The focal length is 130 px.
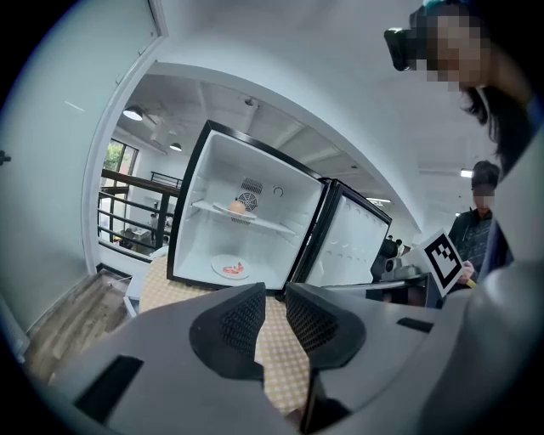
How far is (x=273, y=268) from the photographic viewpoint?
540mm

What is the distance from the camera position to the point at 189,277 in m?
0.33

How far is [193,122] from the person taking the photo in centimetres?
282.8

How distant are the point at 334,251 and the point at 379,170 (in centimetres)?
211.0

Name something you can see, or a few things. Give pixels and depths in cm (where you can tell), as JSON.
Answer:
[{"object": "fan", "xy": [249, 201], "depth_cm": 54.4}, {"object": "person", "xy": [480, 228]}]

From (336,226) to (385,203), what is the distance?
196.35 inches

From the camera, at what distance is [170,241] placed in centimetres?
29.2

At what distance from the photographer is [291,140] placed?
354.2 centimetres

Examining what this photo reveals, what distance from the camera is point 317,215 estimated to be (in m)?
0.43

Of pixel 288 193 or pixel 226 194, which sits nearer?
pixel 226 194

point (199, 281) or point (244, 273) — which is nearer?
point (199, 281)

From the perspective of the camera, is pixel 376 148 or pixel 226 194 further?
pixel 376 148

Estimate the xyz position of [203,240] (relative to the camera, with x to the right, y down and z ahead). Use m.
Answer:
(-0.304, 0.098, 0.518)

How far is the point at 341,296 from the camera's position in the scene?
0.08 meters

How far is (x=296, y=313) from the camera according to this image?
0.09 m

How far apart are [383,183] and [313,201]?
96.67 inches

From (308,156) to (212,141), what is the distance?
14.012 ft

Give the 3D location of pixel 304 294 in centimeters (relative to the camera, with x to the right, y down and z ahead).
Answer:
(2.5, 6.0, 9.1)
